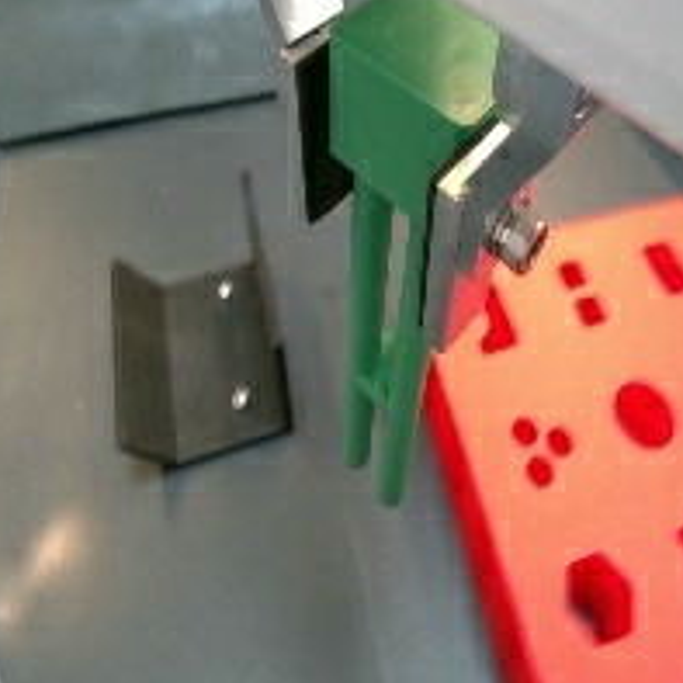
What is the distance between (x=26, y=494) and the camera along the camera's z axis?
0.349 meters

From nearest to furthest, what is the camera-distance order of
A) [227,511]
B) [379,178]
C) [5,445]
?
[379,178] < [227,511] < [5,445]

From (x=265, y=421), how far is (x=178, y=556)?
8.3cm

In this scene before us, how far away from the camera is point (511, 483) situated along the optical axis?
0.295 m

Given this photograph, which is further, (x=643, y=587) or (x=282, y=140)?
(x=282, y=140)

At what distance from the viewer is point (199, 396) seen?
37.3 centimetres

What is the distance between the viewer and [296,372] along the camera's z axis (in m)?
0.390

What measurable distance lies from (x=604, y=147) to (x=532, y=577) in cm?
35.7

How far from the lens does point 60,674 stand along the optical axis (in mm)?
300

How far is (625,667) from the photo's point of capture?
0.251m

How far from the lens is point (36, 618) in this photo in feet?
1.029

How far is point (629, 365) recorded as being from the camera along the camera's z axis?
0.331 meters

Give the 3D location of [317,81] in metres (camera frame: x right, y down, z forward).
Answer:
(-0.006, -0.049, 0.137)

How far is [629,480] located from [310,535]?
0.615 feet

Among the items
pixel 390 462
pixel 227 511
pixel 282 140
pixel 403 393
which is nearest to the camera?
pixel 403 393

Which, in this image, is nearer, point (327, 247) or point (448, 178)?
point (448, 178)

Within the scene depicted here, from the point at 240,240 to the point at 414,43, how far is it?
1.102 feet

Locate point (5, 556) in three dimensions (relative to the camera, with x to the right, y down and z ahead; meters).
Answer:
(-0.203, 0.098, 0.331)

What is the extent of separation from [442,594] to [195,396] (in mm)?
189

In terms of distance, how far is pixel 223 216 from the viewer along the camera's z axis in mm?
463

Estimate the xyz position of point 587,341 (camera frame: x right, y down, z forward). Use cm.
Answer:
(15.7, 0.0, 33.9)

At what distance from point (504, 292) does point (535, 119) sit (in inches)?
10.62

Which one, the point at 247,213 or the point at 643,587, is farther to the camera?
the point at 247,213
